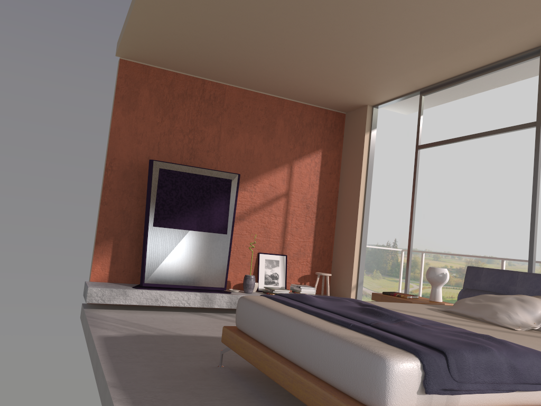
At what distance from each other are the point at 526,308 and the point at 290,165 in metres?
4.22

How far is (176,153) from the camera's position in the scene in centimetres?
634

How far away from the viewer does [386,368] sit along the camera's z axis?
1.99 meters

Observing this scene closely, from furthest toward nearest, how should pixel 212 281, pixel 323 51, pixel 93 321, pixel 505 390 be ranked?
pixel 212 281
pixel 323 51
pixel 93 321
pixel 505 390

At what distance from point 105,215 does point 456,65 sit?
179 inches

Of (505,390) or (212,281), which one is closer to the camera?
(505,390)

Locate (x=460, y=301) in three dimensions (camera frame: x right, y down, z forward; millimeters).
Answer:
(1538, 798, 3795)

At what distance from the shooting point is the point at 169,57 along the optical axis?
590 centimetres

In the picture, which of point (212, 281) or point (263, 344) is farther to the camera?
point (212, 281)

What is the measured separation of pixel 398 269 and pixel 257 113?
17782mm

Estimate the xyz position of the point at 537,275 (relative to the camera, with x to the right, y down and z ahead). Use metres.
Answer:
(2.21, 0.60, 3.88)

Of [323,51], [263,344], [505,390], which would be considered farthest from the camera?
[323,51]

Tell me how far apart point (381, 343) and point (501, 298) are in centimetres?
179

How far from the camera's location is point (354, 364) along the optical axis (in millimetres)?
2145

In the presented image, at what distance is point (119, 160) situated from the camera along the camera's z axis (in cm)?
602

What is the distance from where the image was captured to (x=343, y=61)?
544cm

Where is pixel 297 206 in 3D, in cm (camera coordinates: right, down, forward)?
(41, 6, 708)

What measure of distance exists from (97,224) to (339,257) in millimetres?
3500

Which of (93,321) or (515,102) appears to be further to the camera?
(515,102)

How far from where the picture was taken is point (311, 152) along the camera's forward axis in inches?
284

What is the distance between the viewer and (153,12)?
15.5 ft

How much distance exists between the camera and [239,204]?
6.69 meters

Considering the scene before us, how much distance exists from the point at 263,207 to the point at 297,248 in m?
0.83
